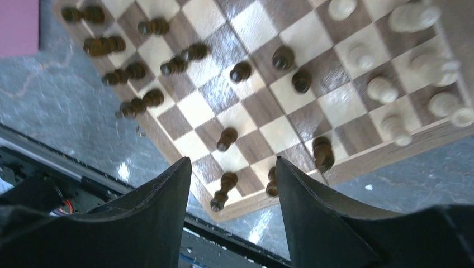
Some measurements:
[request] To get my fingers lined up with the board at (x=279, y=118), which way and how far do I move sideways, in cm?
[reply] About 4.1 cm to the right.
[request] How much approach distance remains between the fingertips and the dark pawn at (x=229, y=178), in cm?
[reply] About 4.1 cm.
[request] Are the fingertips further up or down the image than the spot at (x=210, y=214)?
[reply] The fingertips are further up in the image.
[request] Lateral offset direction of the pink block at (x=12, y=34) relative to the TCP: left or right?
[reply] I'd say left.
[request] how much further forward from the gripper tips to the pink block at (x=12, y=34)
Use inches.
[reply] 6.2 in ahead.
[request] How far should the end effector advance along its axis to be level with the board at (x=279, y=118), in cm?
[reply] 6.7 cm or so.
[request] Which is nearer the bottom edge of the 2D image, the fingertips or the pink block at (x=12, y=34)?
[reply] The fingertips are closer to the bottom edge than the pink block at (x=12, y=34).
